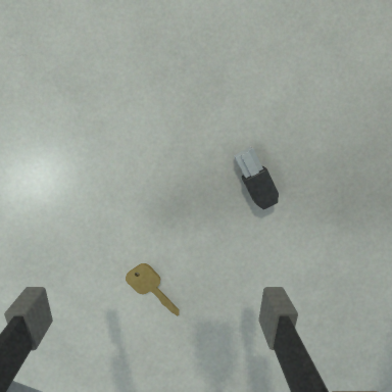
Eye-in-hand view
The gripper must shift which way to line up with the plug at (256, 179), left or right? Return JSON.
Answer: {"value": "right"}
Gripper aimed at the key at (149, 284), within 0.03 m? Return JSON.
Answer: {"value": false}
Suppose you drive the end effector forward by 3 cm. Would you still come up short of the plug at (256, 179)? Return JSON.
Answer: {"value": true}
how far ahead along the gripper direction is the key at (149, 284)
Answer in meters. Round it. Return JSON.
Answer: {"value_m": 0.06}
